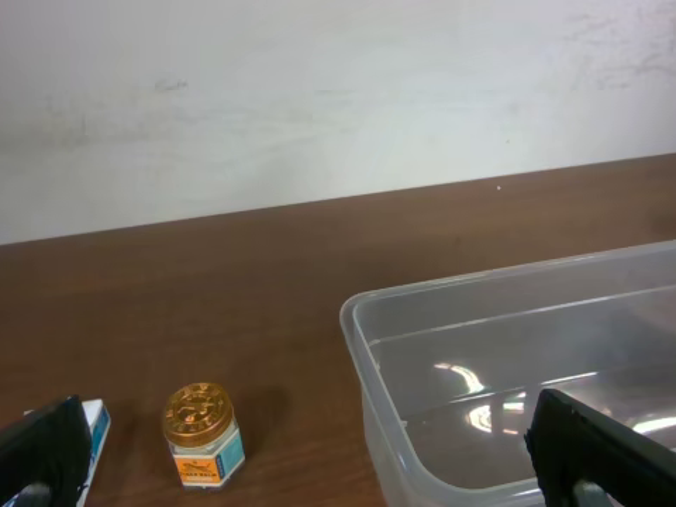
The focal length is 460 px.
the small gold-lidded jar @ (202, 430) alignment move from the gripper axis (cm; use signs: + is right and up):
(-6, -13)
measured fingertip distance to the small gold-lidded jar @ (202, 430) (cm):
18
